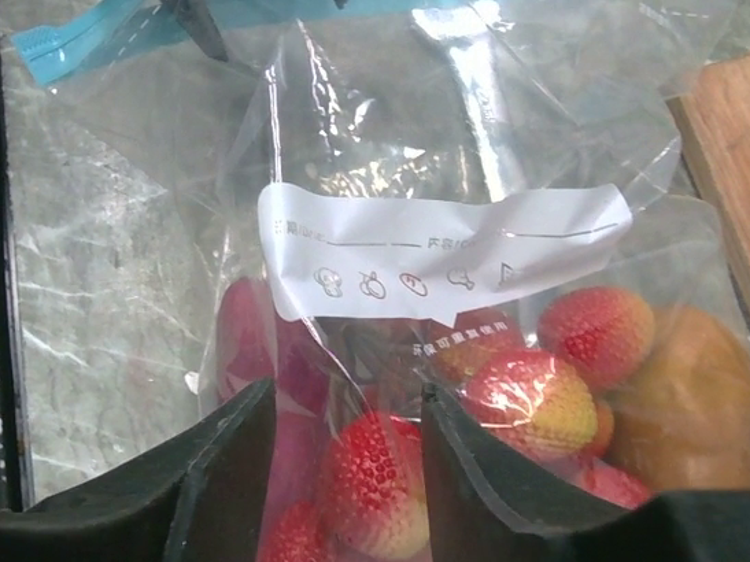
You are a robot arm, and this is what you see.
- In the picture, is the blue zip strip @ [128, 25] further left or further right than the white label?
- left
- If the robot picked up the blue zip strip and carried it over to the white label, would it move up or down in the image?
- down
